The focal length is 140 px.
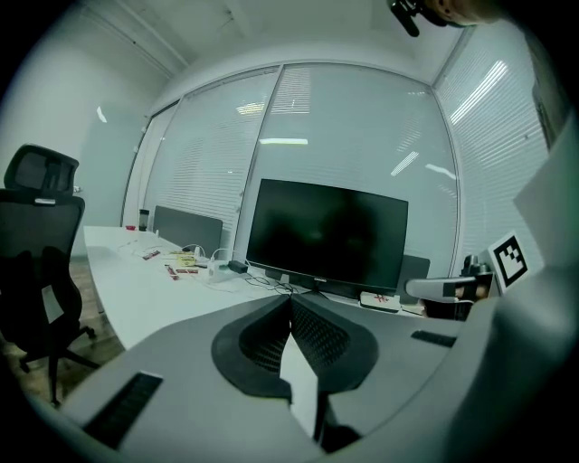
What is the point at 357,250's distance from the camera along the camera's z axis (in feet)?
1.526

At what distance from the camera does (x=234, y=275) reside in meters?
0.592

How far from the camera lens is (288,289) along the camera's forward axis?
0.574 metres

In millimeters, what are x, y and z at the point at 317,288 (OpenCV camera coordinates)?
(126, 255, 564)

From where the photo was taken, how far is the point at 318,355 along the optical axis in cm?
6.8

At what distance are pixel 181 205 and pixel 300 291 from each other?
1.004 meters

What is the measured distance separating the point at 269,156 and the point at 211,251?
2.112ft

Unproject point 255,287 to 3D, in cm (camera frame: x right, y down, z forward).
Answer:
(-14.3, 24.6, 55.2)

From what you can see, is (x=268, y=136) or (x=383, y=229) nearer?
(x=383, y=229)

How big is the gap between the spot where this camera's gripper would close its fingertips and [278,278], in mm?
561

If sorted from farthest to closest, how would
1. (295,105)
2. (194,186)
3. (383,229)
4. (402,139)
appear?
(194,186) > (295,105) > (402,139) > (383,229)

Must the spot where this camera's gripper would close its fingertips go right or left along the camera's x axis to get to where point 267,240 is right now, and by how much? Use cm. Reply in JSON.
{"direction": "left", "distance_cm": 9.2}

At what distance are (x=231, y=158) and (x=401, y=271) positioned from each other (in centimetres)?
111.9

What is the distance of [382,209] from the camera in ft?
1.497

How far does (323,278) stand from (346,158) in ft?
1.939

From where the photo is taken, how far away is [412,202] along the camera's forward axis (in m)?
0.552

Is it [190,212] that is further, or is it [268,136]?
[190,212]

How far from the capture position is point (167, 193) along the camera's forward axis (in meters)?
0.905

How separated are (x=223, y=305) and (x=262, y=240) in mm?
268

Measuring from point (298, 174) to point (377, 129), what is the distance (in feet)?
1.776

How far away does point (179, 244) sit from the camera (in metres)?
0.798

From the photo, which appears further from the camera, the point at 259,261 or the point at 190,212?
the point at 190,212

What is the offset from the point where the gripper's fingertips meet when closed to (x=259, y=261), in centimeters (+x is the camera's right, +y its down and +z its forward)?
(-12.6, 7.3, 41.5)

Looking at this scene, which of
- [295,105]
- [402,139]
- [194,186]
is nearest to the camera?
[402,139]

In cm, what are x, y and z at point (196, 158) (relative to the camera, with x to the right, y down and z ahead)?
(-69.0, -53.4, 84.2)

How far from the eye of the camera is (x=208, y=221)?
2.422 feet

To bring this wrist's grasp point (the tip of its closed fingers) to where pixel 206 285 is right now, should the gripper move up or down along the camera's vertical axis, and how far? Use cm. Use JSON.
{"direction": "down", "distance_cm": 16.3}
